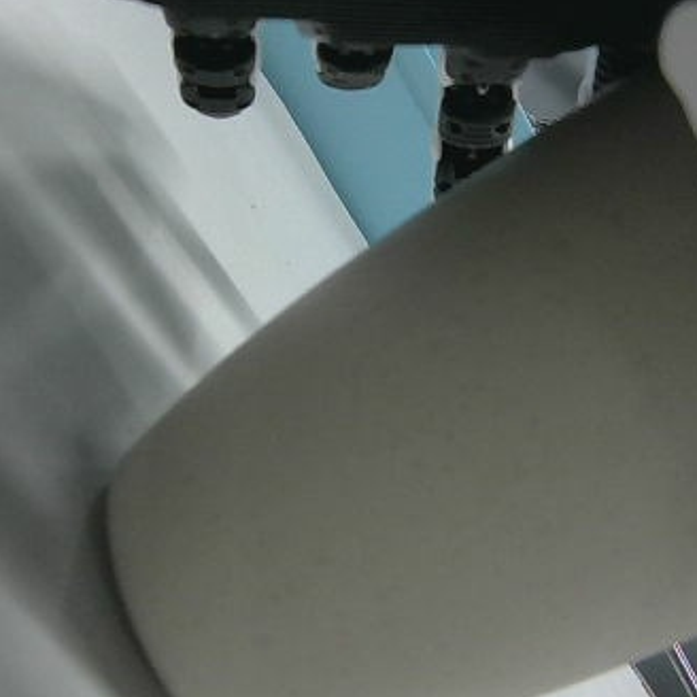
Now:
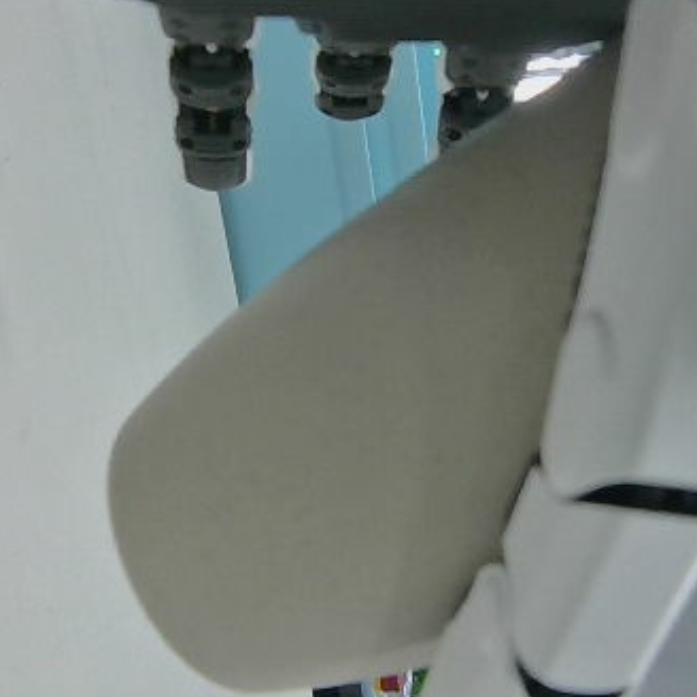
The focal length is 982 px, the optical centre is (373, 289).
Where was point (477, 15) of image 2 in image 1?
on the gripper
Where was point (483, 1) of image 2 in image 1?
on the gripper
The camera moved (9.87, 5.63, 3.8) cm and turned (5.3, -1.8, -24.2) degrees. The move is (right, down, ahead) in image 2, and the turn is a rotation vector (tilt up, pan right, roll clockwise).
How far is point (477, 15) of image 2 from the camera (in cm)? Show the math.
In image 1: it moves with the camera, so can't triangulate
Estimated depth: about 9.6 cm
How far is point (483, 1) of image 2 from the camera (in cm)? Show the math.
In image 1: it moves with the camera, so can't triangulate
Estimated depth: about 9.3 cm
